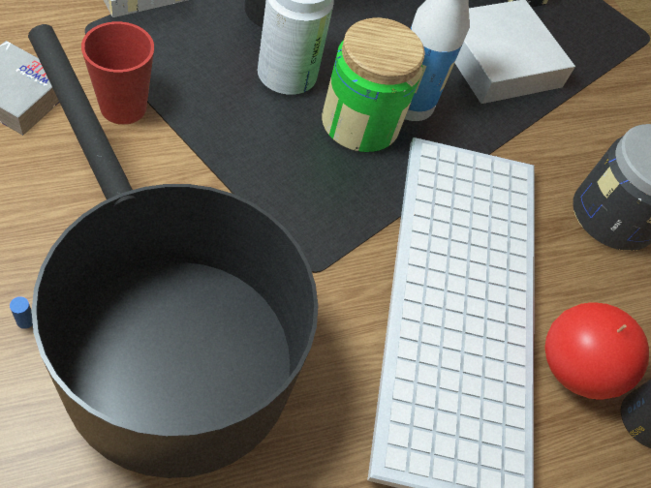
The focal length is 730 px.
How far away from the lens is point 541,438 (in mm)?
628

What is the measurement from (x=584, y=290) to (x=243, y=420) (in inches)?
15.53

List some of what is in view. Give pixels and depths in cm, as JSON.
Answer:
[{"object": "box", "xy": [511, 53], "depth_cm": 82.8}, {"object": "jar", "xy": [372, 84], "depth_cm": 67.9}, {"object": "pot", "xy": [168, 311], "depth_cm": 62.5}]

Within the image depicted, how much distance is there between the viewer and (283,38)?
0.716 metres

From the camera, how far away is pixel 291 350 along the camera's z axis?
24.16 inches

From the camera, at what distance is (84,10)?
80.7cm

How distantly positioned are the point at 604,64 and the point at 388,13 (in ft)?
0.877

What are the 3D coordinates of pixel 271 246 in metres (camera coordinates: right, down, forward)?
(-0.043, 0.002, 0.583)

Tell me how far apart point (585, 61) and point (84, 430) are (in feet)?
2.330

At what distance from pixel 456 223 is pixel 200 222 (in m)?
0.255

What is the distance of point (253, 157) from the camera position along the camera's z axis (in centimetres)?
73.2

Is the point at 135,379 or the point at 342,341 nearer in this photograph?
the point at 135,379

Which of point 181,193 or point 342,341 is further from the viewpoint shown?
point 342,341

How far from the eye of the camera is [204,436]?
47.1 centimetres

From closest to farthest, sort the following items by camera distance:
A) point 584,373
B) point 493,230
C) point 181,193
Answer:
point 181,193 < point 584,373 < point 493,230

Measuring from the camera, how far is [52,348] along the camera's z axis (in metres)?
0.543

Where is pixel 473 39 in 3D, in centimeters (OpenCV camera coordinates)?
(16.6, -23.1, 83.1)

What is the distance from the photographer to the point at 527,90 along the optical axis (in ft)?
2.754
